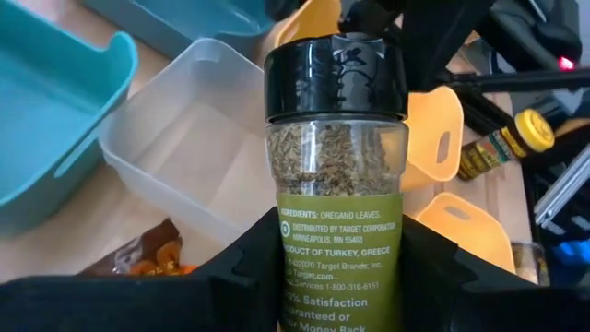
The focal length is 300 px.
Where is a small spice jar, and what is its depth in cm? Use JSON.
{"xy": [525, 137], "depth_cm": 33.4}
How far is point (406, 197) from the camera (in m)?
0.348
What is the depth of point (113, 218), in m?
0.213
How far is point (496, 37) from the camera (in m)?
0.611
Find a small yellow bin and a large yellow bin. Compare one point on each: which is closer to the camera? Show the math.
Small yellow bin: pixel (452, 216), depth ≈ 31.6 cm
Large yellow bin: pixel (435, 110), depth ≈ 35.1 cm
Depths: 31.6 < 35.1
Closer to the camera: small yellow bin
